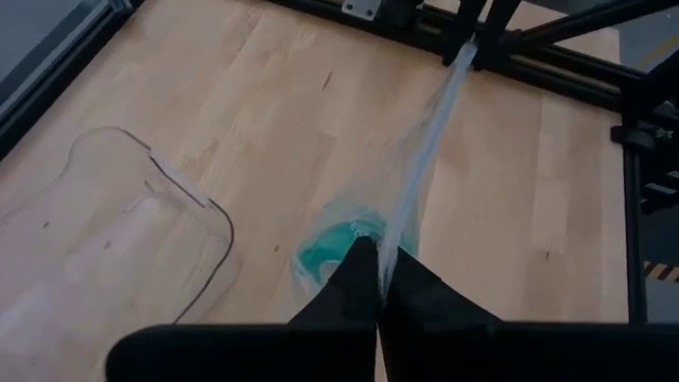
### How far away from the viewer does the point at (45, 88) sit? In cm, please. Round it. Tell me briefly.
The estimated depth of the point at (45, 88) from the camera is 40 centimeters.

### Tell me how far into the scene the point at (342, 330) sits, measured from the camera. In cm, please. Round it. Tell me briefly.
The camera sees the point at (342, 330) at a depth of 3 centimeters.

### At what distance from the camera does the point at (251, 93) appear? In cm, please. Round it. Tell me briefly.
From the viewpoint of this photo, the point at (251, 93) is 45 centimeters away.

